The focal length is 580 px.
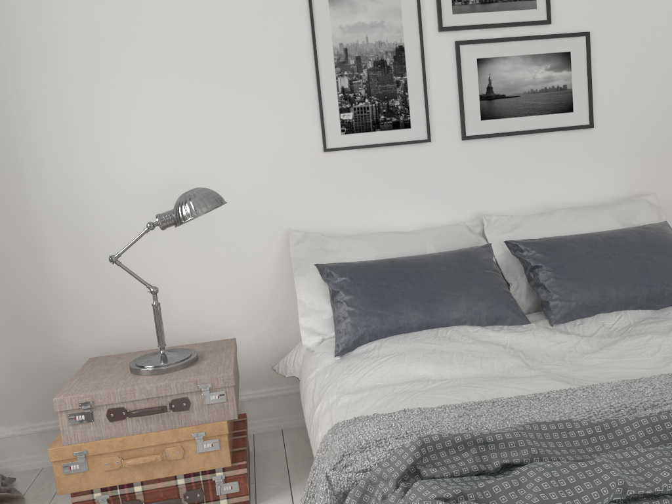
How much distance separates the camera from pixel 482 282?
2410 mm

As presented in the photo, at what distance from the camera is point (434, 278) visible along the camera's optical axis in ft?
7.91

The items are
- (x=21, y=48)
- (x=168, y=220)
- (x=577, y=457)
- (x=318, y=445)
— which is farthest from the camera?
(x=21, y=48)

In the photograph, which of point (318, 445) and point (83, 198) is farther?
point (83, 198)

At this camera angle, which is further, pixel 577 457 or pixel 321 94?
pixel 321 94

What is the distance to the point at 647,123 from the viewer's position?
310 centimetres

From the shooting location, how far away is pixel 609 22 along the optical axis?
9.87ft

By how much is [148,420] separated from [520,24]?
252 cm

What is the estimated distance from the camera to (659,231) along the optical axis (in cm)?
265

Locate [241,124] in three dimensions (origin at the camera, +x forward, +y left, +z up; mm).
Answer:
(2783, 453, 610)

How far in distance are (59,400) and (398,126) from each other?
1.92 meters

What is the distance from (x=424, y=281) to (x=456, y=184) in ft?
2.58

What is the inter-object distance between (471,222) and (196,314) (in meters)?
1.44

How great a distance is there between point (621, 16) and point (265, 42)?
1.84 metres

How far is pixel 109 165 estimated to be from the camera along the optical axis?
271 centimetres

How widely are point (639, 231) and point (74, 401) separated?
97.4 inches

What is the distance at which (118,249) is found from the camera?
9.06 feet

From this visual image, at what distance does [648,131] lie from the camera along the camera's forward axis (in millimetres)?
3107

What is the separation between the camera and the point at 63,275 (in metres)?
2.74

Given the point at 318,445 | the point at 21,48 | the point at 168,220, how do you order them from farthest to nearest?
the point at 21,48, the point at 168,220, the point at 318,445

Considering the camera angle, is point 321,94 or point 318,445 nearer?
point 318,445

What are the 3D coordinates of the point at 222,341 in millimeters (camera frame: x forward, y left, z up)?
(2642, 517, -407)

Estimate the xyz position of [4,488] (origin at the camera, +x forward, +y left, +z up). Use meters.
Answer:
(2.56, 1.46, -1.04)
